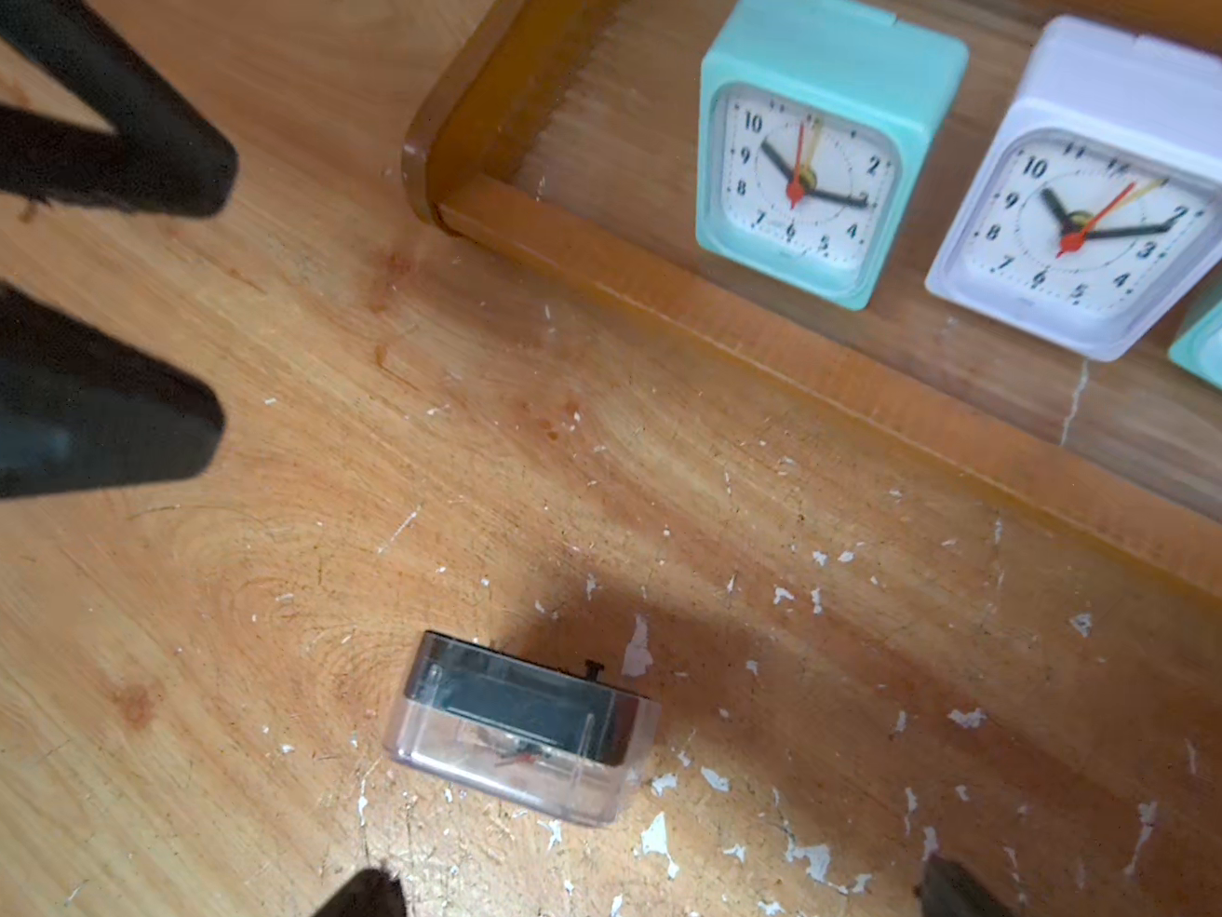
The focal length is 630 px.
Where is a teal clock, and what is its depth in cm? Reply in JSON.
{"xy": [828, 83], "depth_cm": 15.0}
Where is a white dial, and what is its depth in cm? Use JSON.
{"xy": [810, 168], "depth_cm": 16.7}
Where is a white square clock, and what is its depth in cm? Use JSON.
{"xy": [1145, 145], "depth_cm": 14.1}
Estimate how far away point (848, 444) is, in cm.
21.4
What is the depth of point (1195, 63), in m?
0.14
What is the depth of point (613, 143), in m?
0.25
